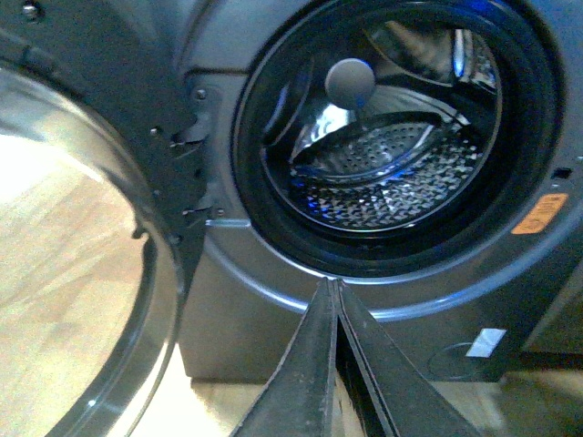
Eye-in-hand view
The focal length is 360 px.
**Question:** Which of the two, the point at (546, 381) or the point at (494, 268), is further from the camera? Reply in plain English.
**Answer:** The point at (546, 381) is deeper.

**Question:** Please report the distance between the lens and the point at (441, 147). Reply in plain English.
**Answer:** 33.6 inches, roughly.

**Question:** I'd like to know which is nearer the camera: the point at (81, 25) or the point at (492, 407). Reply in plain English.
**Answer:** Going with the point at (81, 25).

